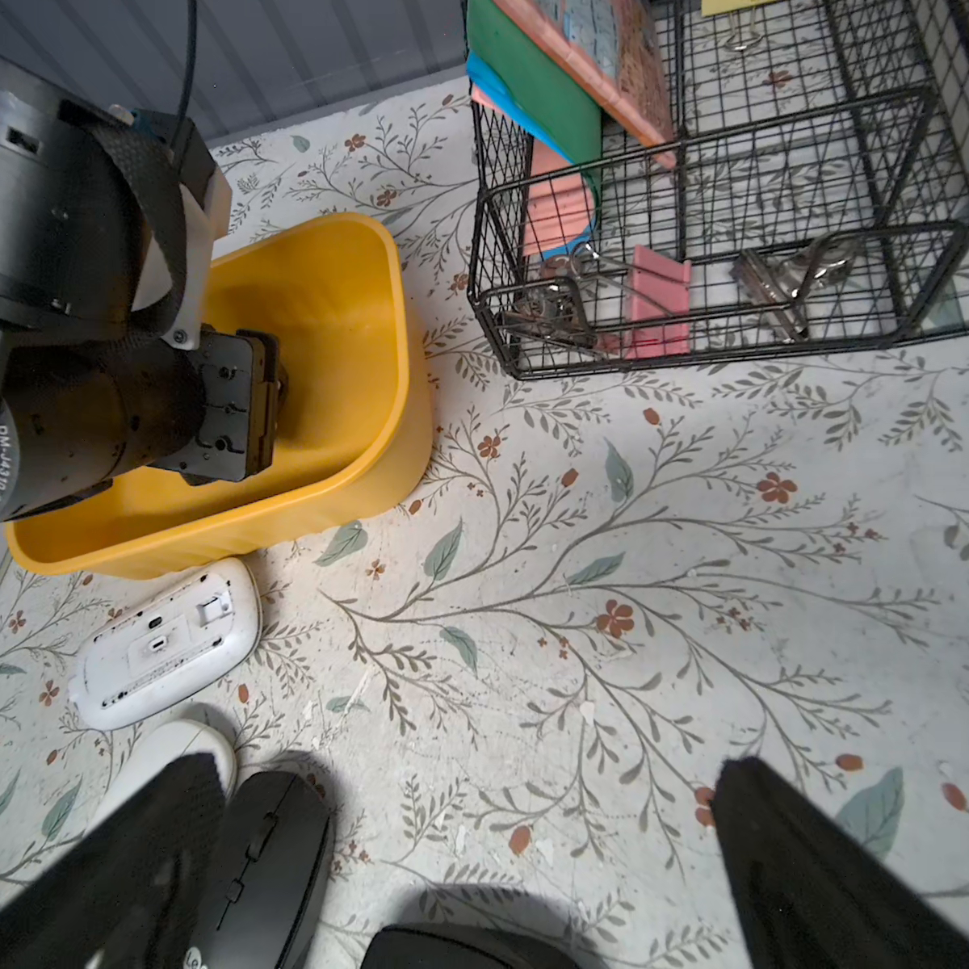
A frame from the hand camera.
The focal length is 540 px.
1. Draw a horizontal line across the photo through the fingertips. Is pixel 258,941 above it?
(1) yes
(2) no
2
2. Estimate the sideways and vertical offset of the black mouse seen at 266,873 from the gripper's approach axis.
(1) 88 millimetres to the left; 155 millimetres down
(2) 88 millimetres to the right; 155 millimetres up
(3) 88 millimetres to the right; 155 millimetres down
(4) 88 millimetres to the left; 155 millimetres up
1
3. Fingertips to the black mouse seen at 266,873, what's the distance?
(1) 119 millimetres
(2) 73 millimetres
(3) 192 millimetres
3
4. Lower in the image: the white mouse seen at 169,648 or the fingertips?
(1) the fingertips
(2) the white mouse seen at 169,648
1
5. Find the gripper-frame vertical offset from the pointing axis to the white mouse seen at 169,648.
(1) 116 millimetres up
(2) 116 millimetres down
2
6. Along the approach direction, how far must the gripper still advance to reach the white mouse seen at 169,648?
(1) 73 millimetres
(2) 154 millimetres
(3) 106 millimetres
2
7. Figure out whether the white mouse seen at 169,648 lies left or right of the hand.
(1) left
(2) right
1
